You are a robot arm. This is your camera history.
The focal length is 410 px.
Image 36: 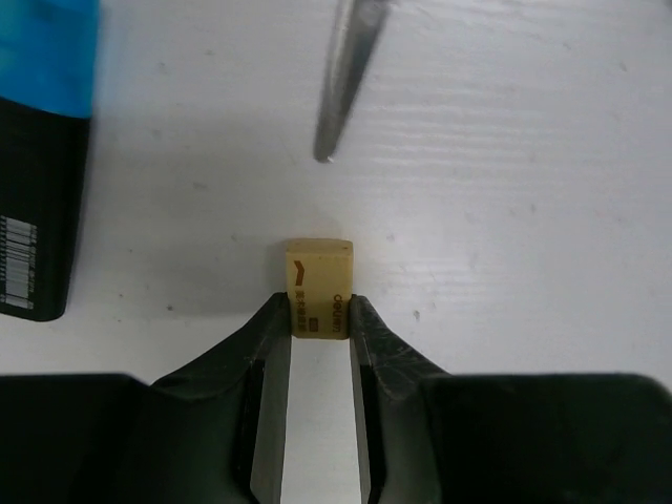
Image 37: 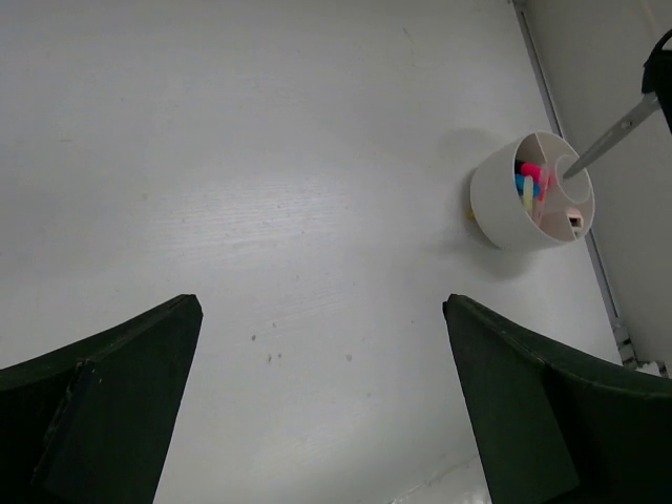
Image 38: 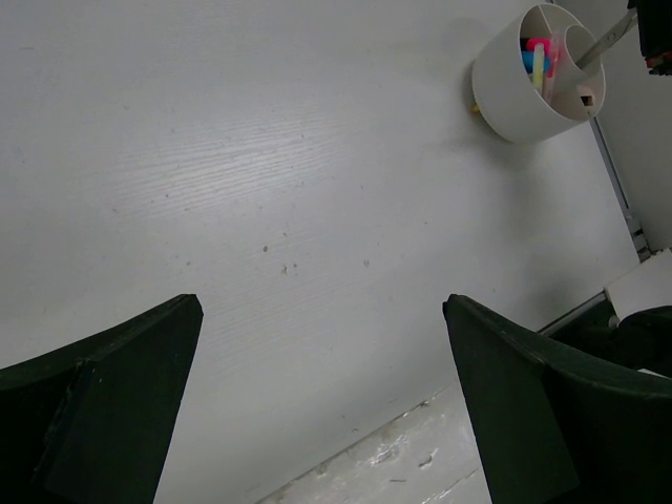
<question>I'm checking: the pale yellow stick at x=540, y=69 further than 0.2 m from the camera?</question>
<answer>yes</answer>
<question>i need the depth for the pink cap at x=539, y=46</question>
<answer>0.437 m</answer>
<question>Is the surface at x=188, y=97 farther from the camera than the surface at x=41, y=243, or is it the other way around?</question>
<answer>the surface at x=188, y=97</answer>
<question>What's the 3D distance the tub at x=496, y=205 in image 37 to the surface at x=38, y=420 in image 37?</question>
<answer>0.516 m</answer>
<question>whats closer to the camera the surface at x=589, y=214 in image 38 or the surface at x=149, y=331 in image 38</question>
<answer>the surface at x=149, y=331 in image 38</answer>
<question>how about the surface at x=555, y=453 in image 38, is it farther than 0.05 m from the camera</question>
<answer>yes</answer>
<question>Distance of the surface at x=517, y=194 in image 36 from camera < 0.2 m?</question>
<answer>yes</answer>
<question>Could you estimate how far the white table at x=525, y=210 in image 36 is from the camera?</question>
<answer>0.147 m</answer>
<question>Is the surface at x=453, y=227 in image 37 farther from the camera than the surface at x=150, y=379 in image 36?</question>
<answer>yes</answer>
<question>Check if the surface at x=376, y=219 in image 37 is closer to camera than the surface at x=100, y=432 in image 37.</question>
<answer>no</answer>
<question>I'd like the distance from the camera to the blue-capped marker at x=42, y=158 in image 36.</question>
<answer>0.116 m</answer>
